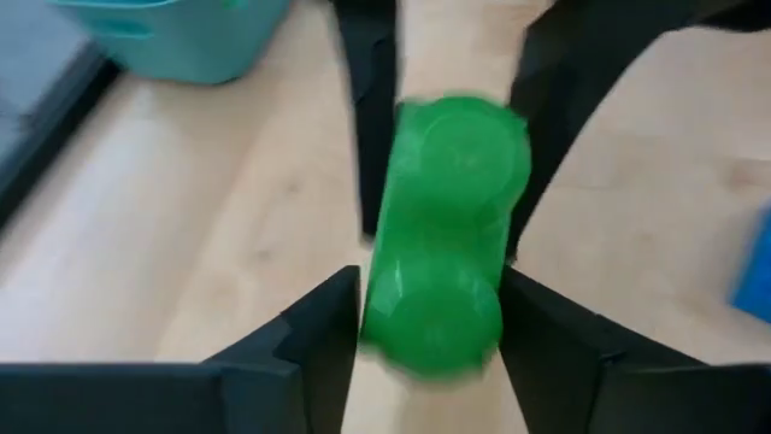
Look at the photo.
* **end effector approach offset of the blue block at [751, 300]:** 62 mm
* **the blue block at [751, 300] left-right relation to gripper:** right
